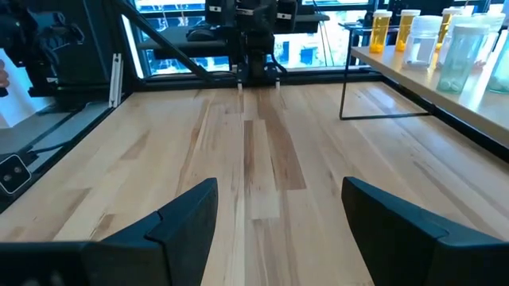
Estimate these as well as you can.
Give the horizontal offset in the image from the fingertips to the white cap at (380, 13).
Right: 0.174 m
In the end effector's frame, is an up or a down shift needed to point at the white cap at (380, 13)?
Up
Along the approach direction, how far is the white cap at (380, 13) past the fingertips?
Roughly 0.341 m
